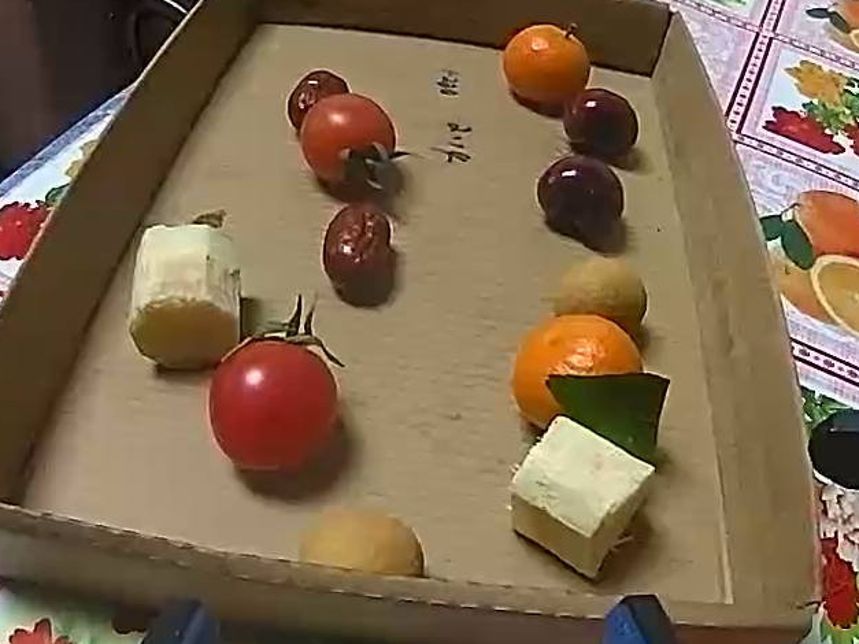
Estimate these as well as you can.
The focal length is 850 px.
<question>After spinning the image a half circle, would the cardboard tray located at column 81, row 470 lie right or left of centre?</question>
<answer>Right</answer>
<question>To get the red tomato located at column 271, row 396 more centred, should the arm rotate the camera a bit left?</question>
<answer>Yes</answer>
